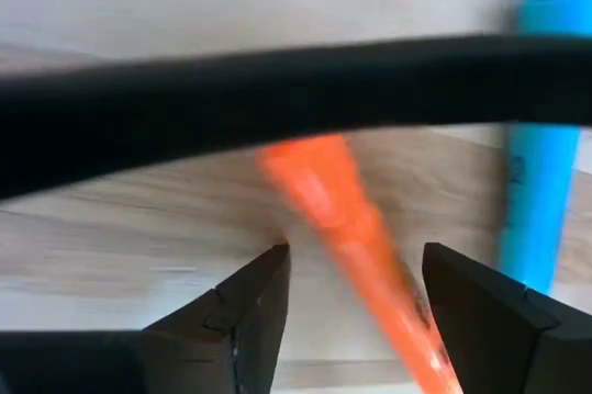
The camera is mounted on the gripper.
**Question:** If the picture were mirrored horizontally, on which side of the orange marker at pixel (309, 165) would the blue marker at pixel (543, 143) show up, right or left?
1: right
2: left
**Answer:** 2: left

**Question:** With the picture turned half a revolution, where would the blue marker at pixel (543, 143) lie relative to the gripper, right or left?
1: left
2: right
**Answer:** 1: left

